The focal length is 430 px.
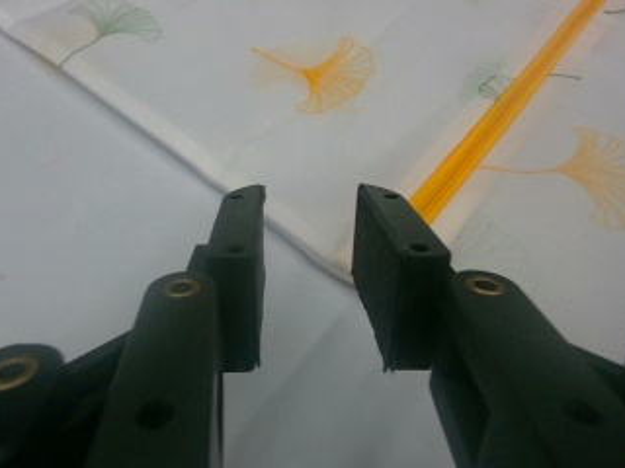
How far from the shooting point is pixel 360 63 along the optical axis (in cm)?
21.5

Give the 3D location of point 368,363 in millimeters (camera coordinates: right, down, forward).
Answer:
(17, 41, 135)

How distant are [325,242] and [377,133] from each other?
0.06 metres

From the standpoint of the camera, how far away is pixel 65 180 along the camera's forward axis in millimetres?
171

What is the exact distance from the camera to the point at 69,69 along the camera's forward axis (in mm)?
210

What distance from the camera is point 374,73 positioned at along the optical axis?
0.21 metres

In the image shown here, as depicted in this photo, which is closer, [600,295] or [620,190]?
[600,295]

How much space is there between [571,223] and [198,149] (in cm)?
15.2

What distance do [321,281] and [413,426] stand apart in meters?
0.05

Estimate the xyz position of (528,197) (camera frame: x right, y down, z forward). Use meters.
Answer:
(0.085, -0.014, 0.174)

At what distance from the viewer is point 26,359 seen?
0.190 ft

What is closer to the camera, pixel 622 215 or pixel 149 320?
pixel 149 320

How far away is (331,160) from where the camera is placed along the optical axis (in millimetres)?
180

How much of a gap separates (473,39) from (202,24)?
14.8 cm

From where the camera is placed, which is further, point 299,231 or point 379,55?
point 379,55

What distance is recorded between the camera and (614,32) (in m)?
0.25

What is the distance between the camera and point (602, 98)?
21.3cm

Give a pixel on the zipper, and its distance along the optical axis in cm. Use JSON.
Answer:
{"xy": [504, 108], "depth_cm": 20.4}
